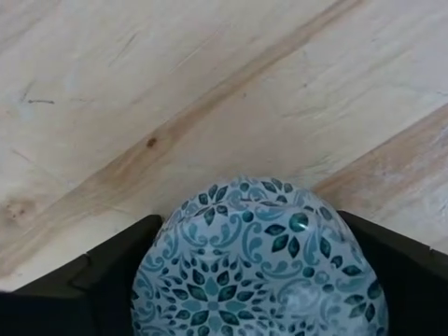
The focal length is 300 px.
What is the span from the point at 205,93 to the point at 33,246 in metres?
0.085

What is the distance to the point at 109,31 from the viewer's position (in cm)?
8.8

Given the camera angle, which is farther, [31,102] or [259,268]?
[31,102]

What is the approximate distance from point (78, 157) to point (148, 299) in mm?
53

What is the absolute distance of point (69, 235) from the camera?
10.8cm

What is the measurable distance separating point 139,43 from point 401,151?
9.1 cm

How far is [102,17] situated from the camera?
0.286 feet

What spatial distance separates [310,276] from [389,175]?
5.3cm

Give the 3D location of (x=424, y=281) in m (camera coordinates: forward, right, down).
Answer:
(0.065, 0.043, 0.024)

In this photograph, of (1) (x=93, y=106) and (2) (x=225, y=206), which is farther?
(1) (x=93, y=106)

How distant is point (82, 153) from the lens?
99 mm

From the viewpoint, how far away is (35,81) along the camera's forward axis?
0.092 m

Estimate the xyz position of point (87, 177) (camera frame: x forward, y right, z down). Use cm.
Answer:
(10.2, -4.7, 0.3)

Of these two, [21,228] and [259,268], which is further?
[21,228]

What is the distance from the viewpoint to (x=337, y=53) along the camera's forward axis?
9.2 cm

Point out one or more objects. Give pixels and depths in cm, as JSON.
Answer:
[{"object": "patterned tin", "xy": [255, 271], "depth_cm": 7.3}]

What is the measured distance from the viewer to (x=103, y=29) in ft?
0.289

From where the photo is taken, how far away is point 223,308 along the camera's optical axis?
2.96 inches
